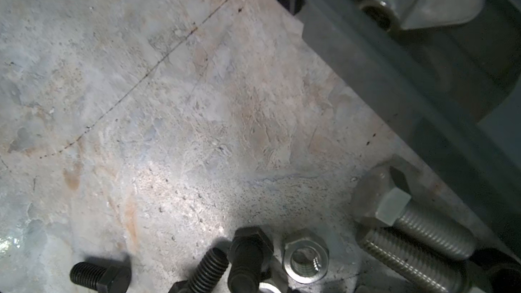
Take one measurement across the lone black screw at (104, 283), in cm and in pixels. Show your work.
Actual span: about 3.3 cm
Edge pixels: (71, 280), (129, 286)
Span in the image = sqrt((129 - 71)^2 + (286 - 280)^2) = 58 px
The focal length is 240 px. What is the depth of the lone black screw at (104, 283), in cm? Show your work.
Distance from the camera = focal length * actual span / span in the image = 240 * 3.3 / 58 = 13.7 cm
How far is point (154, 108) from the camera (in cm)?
13.0
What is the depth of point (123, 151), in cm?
13.6
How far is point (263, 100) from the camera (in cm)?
12.1
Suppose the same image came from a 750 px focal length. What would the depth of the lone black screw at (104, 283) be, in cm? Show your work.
Distance from the camera = focal length * actual span / span in the image = 750 * 3.3 / 58 = 42.7 cm
